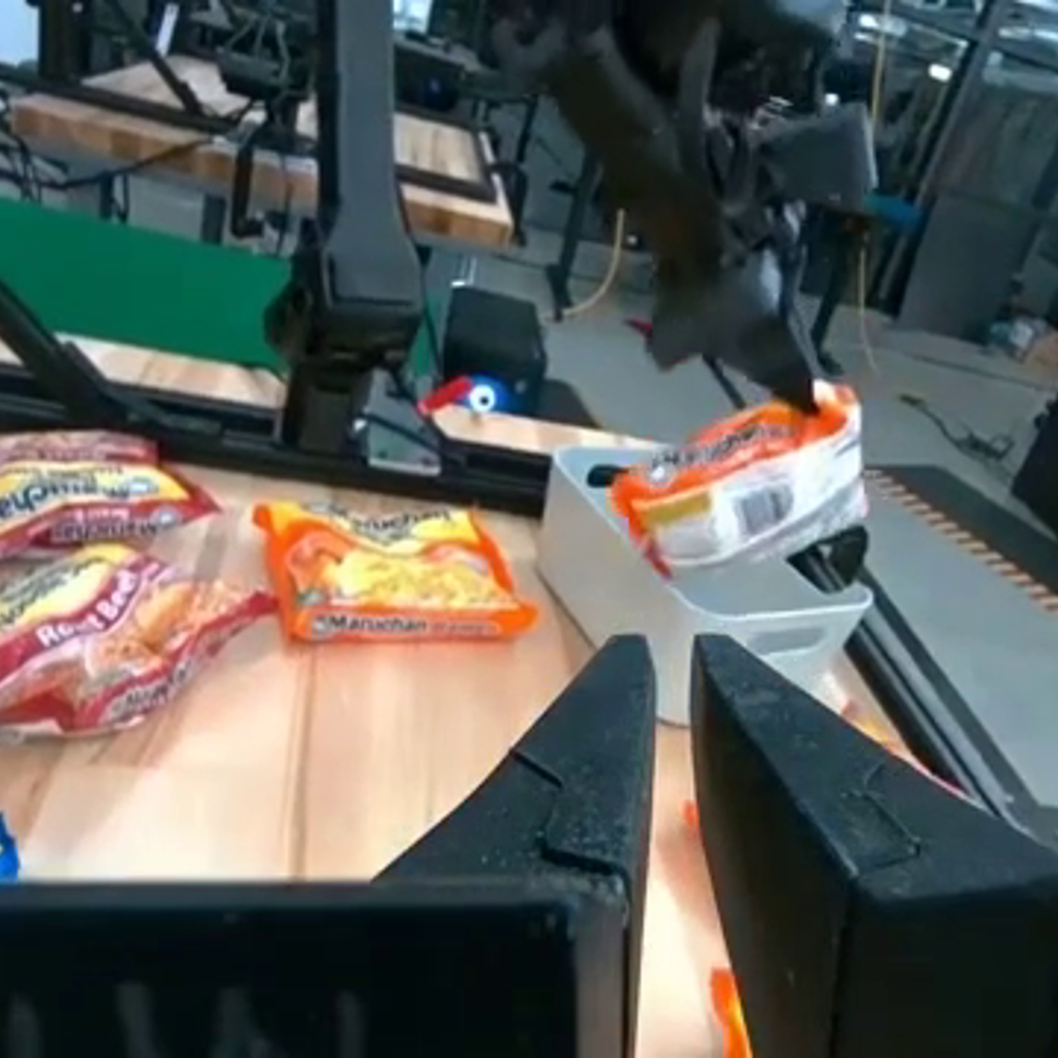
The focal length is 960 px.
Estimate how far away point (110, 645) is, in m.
0.425
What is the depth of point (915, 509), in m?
3.421
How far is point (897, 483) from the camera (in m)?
3.585
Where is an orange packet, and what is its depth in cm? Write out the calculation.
Position in the image: (380, 574)
Opposite edges: (268, 571), (506, 571)
Apparent size = 506 − 268 = 238 px
Actual size ≈ 13.6 cm
Depth = focal length × actual size ÷ apparent size = 960 × 13.6 ÷ 238 = 54.9 cm
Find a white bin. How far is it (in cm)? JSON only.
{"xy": [659, 606], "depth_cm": 49.7}
